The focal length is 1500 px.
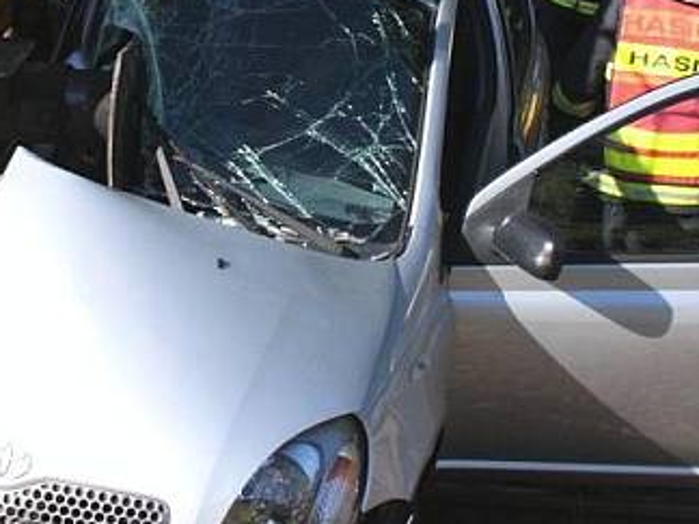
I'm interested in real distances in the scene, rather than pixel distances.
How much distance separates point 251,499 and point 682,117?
5.82 feet

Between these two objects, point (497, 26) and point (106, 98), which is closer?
point (106, 98)

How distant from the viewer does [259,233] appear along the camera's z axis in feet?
12.8

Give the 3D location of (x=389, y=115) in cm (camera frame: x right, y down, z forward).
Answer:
(11, -41, 419)

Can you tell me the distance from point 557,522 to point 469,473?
0.96 feet

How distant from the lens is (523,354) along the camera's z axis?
13.7 feet

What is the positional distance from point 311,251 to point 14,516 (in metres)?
1.06

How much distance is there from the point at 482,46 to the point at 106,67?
119cm

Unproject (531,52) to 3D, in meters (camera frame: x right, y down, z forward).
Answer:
(0.67, -0.77, 5.59)

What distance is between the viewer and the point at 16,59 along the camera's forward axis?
423 centimetres

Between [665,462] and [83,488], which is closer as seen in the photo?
[83,488]

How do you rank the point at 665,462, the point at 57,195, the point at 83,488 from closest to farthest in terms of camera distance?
the point at 83,488 → the point at 57,195 → the point at 665,462

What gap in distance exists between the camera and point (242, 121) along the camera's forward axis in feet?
13.7

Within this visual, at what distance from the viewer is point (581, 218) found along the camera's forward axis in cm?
424

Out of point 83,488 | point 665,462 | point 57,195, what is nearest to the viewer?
point 83,488

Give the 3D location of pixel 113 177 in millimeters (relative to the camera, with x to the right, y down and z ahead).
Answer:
(-629, -223, 3968)

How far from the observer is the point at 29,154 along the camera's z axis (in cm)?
388

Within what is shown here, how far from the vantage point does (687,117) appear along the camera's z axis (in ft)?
13.9

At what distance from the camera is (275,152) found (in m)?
4.11

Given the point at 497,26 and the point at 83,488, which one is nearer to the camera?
the point at 83,488

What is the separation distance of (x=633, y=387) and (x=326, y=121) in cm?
111

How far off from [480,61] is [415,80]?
1.66 ft

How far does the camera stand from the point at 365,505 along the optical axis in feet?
11.1
